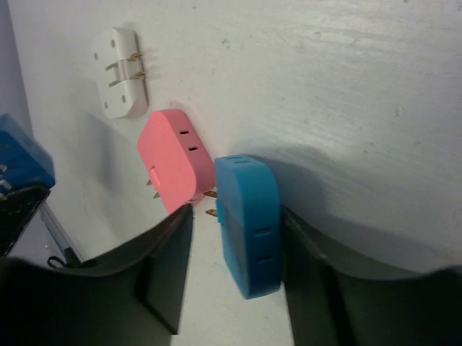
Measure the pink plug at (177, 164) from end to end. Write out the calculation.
Physical size ≈ 6.6 cm
Endpoints: (151, 116), (198, 201)
Apparent size = √((198 - 151)² + (201 - 116)²) = 97 px
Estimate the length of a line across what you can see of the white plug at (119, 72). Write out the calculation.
Physical size ≈ 6.4 cm
Endpoints: (112, 27), (126, 117)
Apparent size = √((126 - 112)² + (117 - 27)²) = 91 px
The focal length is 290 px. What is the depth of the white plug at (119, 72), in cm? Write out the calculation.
Depth = focal length · physical size / apparent size = 290 · 6.4 / 91 = 20.4 cm
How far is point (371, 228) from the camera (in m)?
0.12
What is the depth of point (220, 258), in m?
0.20
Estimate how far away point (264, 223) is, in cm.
12.3
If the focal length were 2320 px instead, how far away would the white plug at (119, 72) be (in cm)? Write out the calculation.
Depth = focal length · physical size / apparent size = 2320 · 6.4 / 91 = 163.2 cm
